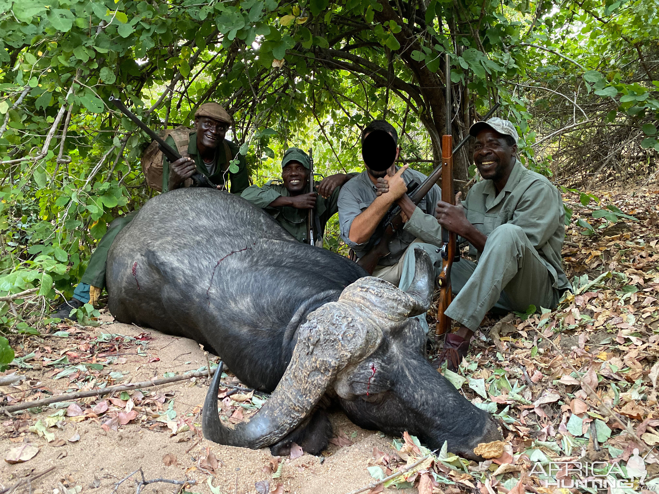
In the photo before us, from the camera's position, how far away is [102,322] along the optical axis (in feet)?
15.3

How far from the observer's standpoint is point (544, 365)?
3.28m

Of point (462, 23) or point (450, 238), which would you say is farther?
point (462, 23)

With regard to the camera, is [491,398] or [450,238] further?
[450,238]

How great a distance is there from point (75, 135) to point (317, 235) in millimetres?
2523

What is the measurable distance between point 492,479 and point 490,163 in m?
2.55

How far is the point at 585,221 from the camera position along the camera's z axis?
5699 millimetres

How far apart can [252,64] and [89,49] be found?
2.09 m

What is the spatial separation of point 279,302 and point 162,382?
2.97ft

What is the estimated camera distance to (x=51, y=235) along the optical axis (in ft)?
14.2

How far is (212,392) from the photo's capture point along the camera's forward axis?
245cm

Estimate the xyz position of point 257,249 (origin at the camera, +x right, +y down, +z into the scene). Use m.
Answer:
(-0.54, 0.02, 3.87)

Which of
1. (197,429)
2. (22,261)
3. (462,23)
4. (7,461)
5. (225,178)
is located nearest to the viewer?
(7,461)

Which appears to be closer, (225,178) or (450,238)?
(450,238)

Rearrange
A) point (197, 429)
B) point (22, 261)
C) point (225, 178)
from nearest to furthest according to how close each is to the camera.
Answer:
point (197, 429) → point (22, 261) → point (225, 178)

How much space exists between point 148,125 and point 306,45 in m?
1.75

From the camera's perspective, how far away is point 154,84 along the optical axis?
7574 mm

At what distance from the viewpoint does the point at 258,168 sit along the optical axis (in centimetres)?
696

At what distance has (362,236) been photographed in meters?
4.58

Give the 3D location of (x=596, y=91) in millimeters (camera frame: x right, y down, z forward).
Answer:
(2109, -1233, 4098)

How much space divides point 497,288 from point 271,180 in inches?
144

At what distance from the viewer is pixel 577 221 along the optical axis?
5.70 metres

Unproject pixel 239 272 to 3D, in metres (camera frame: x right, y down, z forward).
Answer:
(-0.62, 0.18, 3.59)
